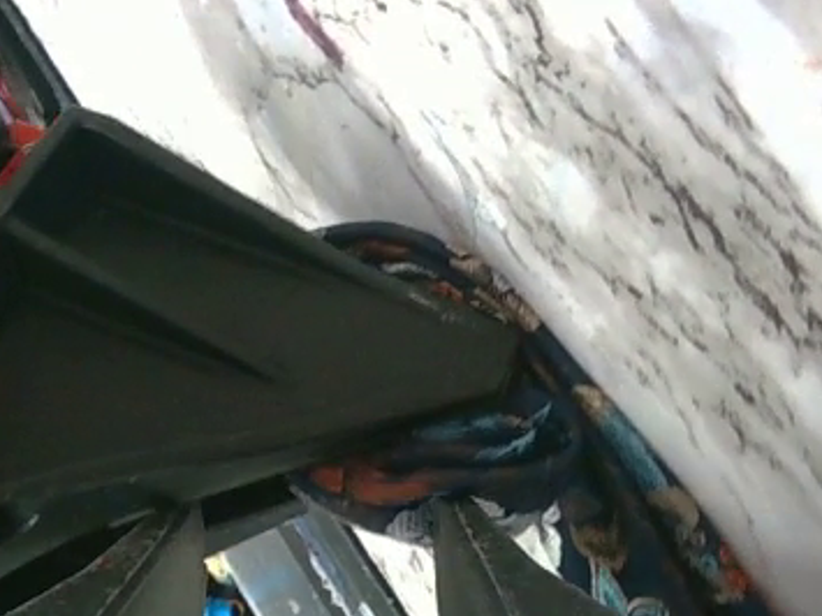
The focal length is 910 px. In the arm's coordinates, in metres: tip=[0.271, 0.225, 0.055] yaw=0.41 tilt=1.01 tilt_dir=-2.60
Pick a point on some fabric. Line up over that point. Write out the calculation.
Fabric: at (552, 459)
Where the gripper would land: (338, 498)
Error right in the picture ≈ 0.017 m
Error up in the picture ≈ 0.011 m
Picture right, in the arm's axes = (cos(yaw), sin(yaw)) = (cos(0.41), sin(0.41)) = (0.917, 0.399)
Picture up, in the arm's axes = (-sin(yaw), cos(yaw)) = (-0.399, 0.917)
Move = error right × picture right + error up × picture up = 0.017 × (0.917, 0.399) + 0.011 × (-0.399, 0.917) = (0.011, 0.017) m
Goal = tip + move = (0.271, 0.225) + (0.011, 0.017) = (0.282, 0.242) m
Distance to move = √(0.011² + 0.017²) = 0.02025 m
Already lined up (within 0.02 m)? 0.02025 ≥ 0.02, so no
